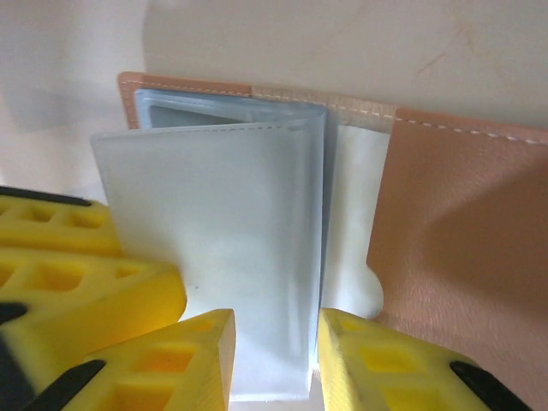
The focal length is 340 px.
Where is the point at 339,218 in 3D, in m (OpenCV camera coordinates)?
(0.019, 0.004, 0.096)

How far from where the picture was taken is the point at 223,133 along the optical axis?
8.1 cm

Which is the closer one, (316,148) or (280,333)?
(316,148)

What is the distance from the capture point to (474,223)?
0.077m

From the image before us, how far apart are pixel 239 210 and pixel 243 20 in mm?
52

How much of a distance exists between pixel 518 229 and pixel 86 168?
0.192m

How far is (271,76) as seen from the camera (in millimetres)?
94

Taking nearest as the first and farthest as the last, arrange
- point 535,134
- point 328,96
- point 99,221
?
point 535,134 < point 328,96 < point 99,221

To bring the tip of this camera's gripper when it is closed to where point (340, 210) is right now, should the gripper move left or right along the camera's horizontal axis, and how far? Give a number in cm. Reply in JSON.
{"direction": "right", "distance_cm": 1.8}

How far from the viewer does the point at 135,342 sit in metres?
0.071

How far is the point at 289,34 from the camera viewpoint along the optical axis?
8.6 centimetres

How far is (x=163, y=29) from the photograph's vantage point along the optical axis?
0.362ft

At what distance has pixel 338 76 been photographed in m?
0.083

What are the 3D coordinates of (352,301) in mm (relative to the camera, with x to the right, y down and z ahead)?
(25, 30, 104)

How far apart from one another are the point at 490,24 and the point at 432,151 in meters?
0.026

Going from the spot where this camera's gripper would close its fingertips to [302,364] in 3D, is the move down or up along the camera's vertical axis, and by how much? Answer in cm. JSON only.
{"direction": "down", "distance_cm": 2.0}

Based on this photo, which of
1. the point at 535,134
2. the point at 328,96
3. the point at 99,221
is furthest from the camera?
the point at 99,221

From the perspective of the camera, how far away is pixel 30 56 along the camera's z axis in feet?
0.557

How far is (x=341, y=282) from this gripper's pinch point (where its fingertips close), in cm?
2.4

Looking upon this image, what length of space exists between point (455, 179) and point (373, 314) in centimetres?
4.8

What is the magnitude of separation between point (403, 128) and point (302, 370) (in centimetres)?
8.5

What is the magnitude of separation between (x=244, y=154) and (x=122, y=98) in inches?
3.25

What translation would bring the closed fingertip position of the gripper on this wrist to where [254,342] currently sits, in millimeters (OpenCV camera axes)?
(-7, 12, 16)

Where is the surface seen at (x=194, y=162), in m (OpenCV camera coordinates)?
(-0.020, -0.011, 0.085)

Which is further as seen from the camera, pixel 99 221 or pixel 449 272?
pixel 99 221

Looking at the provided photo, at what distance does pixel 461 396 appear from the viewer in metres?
0.054
